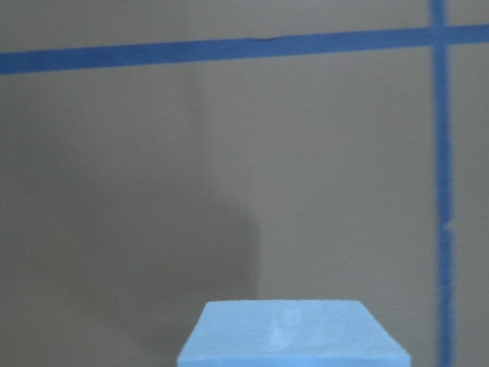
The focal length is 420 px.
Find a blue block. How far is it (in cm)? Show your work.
Location: (279, 354)
Opposite edges: (180, 354), (408, 354)
Size in pixels = 408 − 180 = 228 px
True size ≈ 6.8 cm
Distance from the camera = focal length × true size ÷ size in pixels = 420 × 6.8 ÷ 228 = 12.5 cm
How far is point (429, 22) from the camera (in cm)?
22.7
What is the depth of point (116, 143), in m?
0.207
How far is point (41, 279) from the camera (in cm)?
20.8
